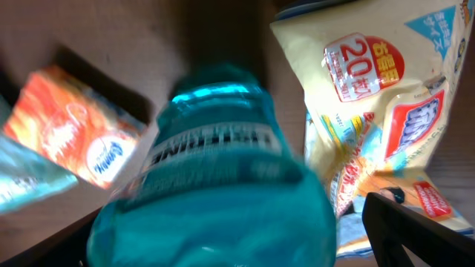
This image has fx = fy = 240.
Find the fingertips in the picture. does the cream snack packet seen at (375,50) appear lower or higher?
higher
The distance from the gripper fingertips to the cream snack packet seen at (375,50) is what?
~0.106 metres
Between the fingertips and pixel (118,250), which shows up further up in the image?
the fingertips
